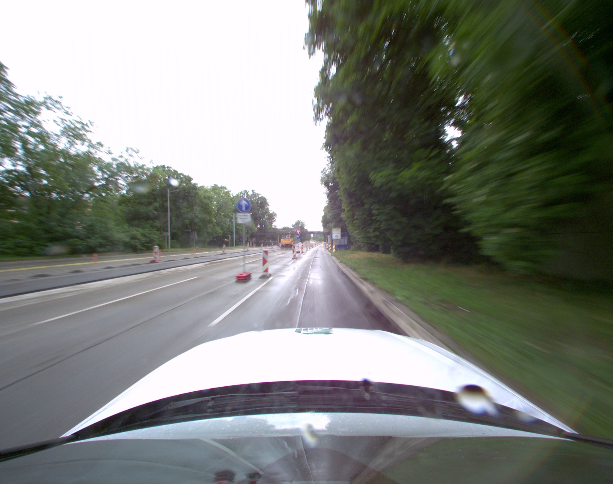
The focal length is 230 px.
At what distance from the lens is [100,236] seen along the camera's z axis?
84.9 feet

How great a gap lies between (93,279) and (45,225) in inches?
747

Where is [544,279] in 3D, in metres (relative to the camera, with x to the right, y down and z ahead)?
(7.15, 1.17, 7.00)

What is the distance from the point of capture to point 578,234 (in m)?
6.73

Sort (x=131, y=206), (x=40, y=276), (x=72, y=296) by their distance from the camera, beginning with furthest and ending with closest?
1. (x=131, y=206)
2. (x=40, y=276)
3. (x=72, y=296)

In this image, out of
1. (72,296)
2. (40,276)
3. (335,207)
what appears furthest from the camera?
(335,207)

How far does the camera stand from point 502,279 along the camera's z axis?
6914 millimetres

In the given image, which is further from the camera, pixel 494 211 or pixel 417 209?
pixel 417 209

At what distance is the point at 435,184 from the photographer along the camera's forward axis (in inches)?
316

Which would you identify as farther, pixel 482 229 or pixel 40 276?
pixel 40 276

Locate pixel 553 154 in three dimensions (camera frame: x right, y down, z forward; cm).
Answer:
(396, -139, 374)

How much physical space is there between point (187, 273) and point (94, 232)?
70.7 ft

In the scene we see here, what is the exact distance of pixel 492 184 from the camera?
15.3 ft

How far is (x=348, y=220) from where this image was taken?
12.5 meters

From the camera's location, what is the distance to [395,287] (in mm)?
6450

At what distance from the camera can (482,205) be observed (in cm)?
479

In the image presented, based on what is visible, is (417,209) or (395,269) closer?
(395,269)

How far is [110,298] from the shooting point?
6.41 metres

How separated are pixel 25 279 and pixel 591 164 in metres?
17.7

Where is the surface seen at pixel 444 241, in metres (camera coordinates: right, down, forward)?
(5.92, 0.05, 10.17)

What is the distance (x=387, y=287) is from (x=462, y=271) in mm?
3524

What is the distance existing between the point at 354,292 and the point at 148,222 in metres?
40.7

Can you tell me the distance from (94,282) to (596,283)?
1722 centimetres
